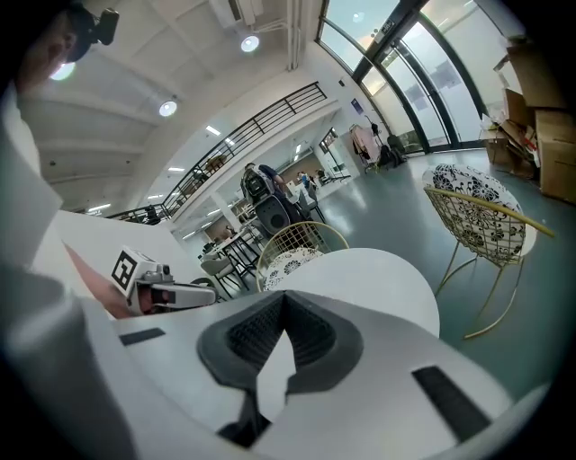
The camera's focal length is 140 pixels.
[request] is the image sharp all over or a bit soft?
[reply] a bit soft, blurry near the edges
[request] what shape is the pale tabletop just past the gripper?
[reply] rounded
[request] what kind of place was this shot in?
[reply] A big indoor space with a high white ceiling, a railed upper level and tall glass doors.
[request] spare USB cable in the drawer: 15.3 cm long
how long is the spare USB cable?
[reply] The spare USB cable is 15.3 cm long.
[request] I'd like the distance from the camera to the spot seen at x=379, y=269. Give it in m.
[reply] 0.31 meters.
